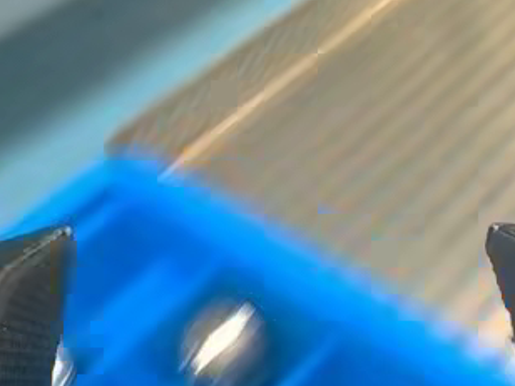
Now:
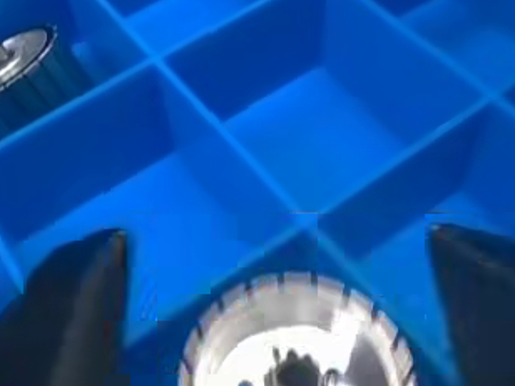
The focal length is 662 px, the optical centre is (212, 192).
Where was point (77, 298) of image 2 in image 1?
on the gripper
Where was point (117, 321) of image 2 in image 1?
on the gripper
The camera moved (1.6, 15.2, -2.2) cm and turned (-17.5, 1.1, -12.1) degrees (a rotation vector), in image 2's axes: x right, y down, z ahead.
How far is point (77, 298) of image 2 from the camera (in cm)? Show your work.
Match in image 1: it moves with the camera, so can't triangulate
Depth by eye ≈ 8.2 cm
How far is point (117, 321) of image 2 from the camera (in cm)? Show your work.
Match in image 1: it moves with the camera, so can't triangulate
Depth by eye ≈ 10.3 cm
